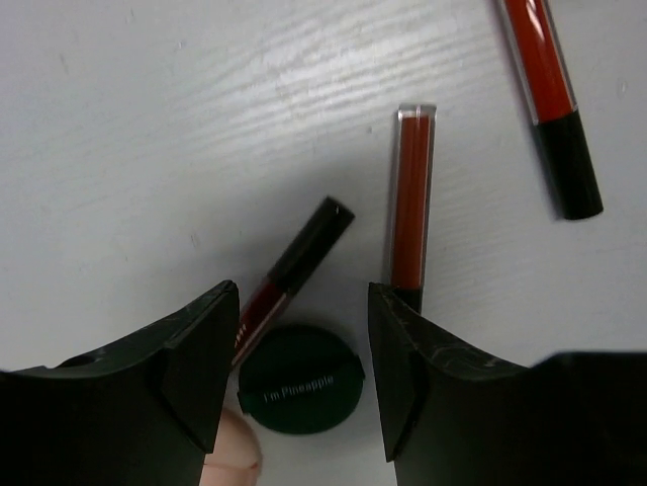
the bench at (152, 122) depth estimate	14.7 cm.
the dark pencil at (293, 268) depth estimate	15.1 cm.
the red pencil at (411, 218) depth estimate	14.5 cm.
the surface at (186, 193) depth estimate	15.3 cm.
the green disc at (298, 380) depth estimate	16.0 cm.
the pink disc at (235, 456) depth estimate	17.0 cm.
